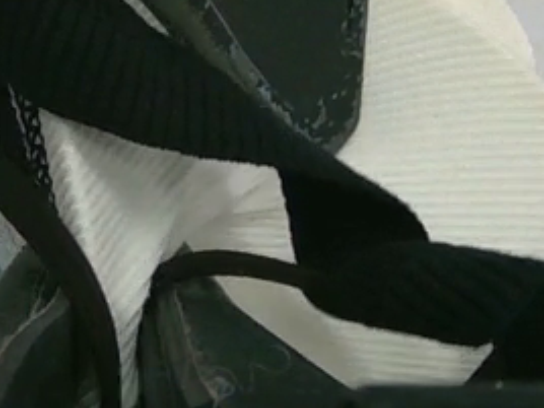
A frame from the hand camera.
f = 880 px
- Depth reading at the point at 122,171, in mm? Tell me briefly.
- Somewhere near 120mm.
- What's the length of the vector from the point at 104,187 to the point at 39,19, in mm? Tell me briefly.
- 25mm
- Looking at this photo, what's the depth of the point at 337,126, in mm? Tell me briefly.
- About 151mm.
